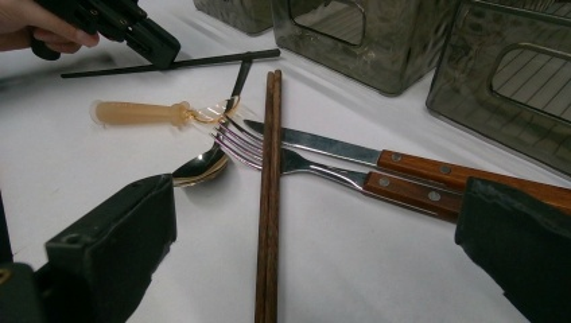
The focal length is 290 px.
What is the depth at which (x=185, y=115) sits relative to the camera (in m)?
0.23

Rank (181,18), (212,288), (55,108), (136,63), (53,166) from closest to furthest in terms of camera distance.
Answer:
(212,288), (53,166), (55,108), (136,63), (181,18)

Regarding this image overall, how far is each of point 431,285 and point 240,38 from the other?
0.991 feet

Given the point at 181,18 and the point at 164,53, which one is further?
the point at 181,18

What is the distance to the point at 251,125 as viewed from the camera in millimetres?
222

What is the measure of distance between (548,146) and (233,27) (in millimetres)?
319

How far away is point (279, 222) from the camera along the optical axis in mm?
166

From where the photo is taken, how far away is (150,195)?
2.91 inches

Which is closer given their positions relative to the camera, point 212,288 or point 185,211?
point 212,288

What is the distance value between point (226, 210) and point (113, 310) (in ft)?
0.38

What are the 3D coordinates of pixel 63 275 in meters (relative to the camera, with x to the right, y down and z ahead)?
(-0.041, 0.021, 0.054)

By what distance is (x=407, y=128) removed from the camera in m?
0.20

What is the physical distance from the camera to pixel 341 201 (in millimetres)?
170

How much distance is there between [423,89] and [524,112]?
0.255ft

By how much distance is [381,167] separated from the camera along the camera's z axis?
177 millimetres

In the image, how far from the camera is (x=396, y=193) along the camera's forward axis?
159 mm

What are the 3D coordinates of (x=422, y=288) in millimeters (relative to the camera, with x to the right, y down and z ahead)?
(63, 58, 134)

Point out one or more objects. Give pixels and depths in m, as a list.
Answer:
- wood-handled fork [303,164]: 0.187 m
- black chopstick [202,62]: 0.298 m
- spoon [202,164]: 0.184 m
- knife [323,144]: 0.197 m
